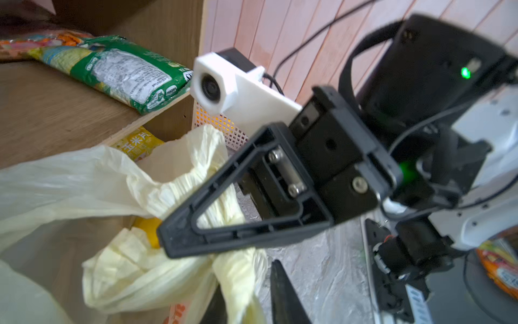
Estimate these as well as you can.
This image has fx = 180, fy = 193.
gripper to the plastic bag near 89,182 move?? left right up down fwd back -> That's 8.1 cm left, 4.1 cm up and 1.7 cm forward.
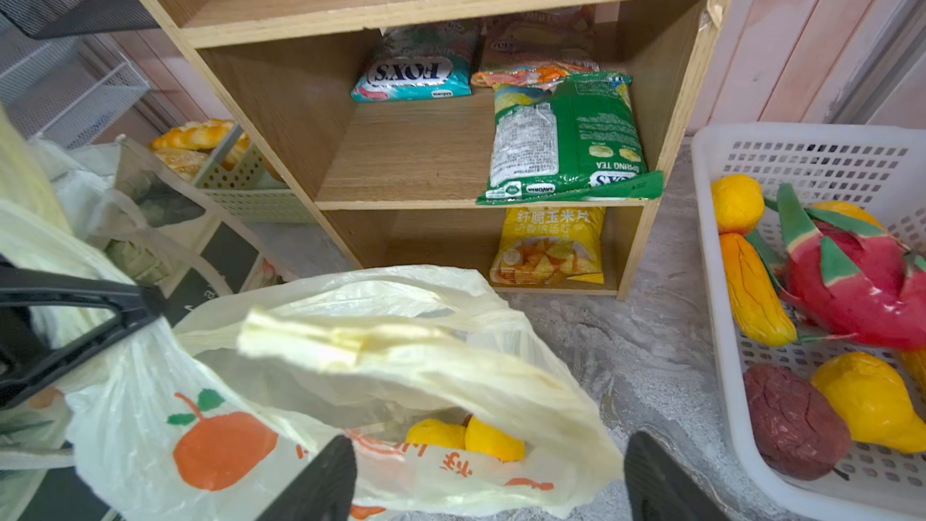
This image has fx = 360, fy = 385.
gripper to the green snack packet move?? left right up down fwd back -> That's 6.6 cm right, 3.3 cm up and 22.4 cm forward.
